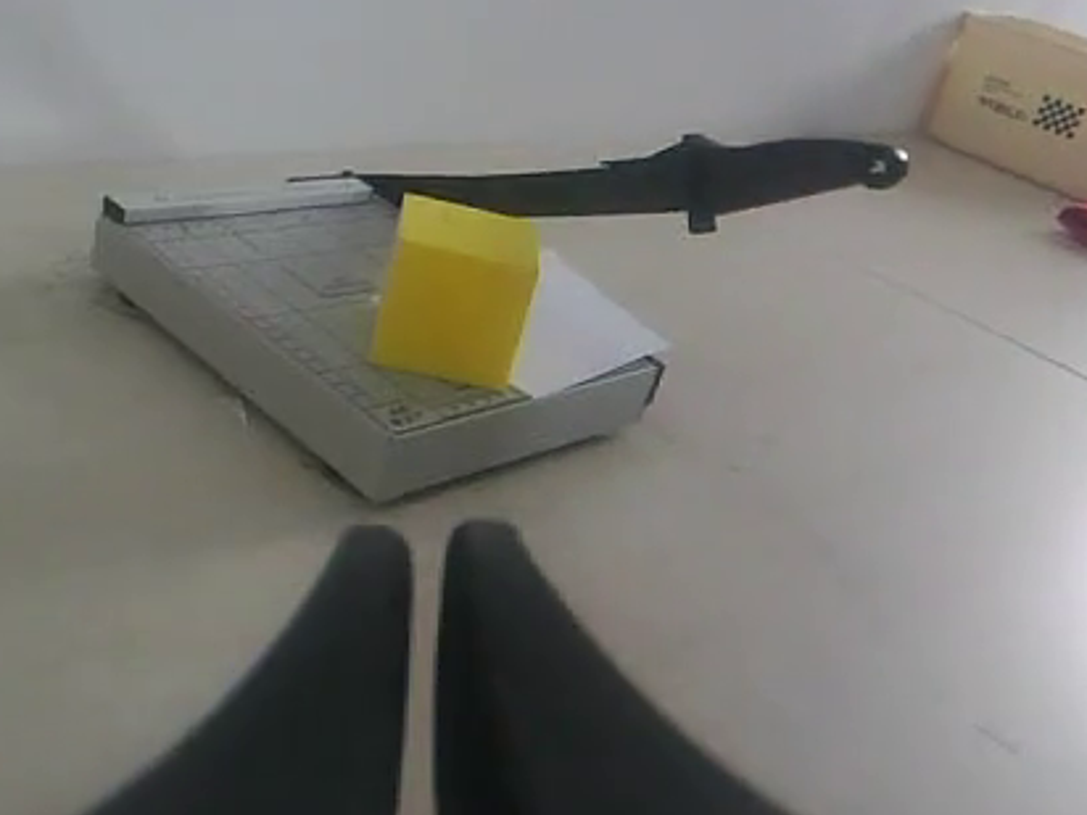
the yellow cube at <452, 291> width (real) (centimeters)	6
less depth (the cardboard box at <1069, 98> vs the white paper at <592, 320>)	white paper
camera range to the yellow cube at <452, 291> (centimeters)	53
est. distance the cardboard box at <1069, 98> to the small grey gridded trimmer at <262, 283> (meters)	1.04
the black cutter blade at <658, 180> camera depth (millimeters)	606
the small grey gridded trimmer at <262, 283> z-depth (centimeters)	60
